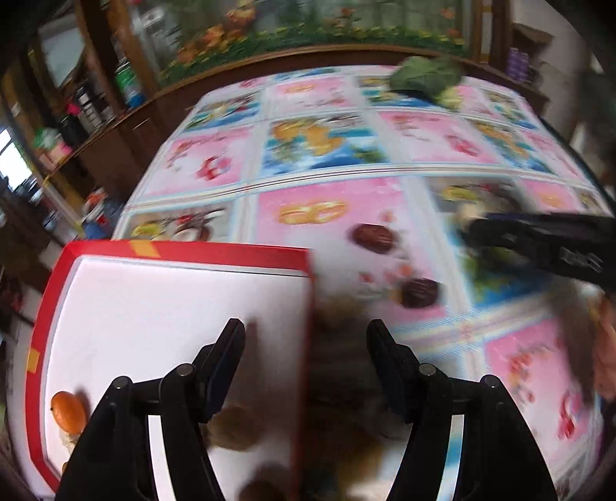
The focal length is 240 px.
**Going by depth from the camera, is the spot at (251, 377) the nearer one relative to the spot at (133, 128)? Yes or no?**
Yes

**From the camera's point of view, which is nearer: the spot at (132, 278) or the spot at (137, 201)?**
The spot at (132, 278) and the spot at (137, 201) differ in depth, and the closer of them is the spot at (132, 278).

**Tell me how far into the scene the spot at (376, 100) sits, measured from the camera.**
The estimated depth of the spot at (376, 100) from the camera is 28.8 cm.

